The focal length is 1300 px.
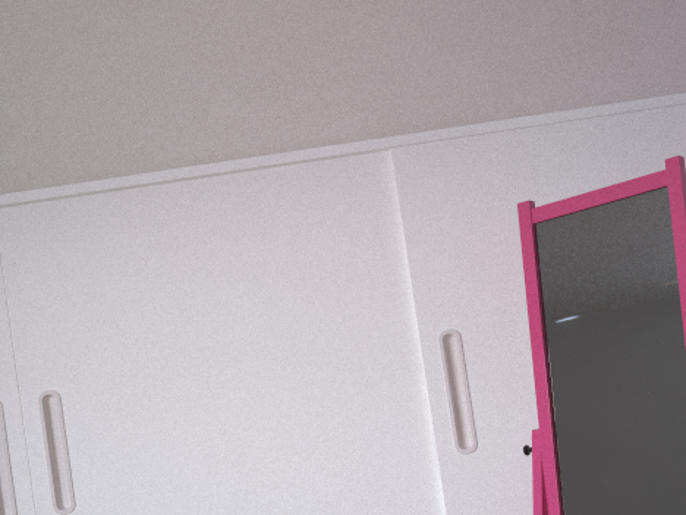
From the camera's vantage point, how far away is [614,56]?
3.42 metres

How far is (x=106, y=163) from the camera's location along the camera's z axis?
3.63 meters

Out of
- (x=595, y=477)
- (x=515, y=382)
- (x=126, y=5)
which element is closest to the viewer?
(x=126, y=5)

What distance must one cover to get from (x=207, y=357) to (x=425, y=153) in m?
0.84

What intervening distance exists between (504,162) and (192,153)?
865 mm

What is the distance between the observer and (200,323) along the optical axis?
3673 millimetres

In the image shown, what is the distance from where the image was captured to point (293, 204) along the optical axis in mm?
3708

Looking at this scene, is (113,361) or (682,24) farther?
(113,361)

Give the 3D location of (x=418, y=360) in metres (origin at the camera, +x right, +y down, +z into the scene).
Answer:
(0.21, 0.29, 3.62)

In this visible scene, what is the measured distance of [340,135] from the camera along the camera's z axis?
3.64 meters

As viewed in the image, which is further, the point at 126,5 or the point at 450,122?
the point at 450,122

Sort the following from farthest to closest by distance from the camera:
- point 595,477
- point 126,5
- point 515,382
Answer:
1. point 515,382
2. point 595,477
3. point 126,5

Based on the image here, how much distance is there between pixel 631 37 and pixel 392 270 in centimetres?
90

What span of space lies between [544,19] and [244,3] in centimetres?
74

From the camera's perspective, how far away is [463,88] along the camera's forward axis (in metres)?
3.48

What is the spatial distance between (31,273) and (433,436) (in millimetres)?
1216

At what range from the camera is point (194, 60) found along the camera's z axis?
3205 millimetres

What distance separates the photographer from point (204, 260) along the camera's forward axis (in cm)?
370

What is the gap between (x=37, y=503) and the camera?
3626 millimetres

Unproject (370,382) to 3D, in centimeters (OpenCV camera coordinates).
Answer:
(8, 35, 362)

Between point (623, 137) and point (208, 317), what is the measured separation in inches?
50.0

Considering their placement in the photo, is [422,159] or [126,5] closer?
[126,5]

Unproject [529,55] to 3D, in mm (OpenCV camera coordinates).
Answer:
(479, -514, 3363)
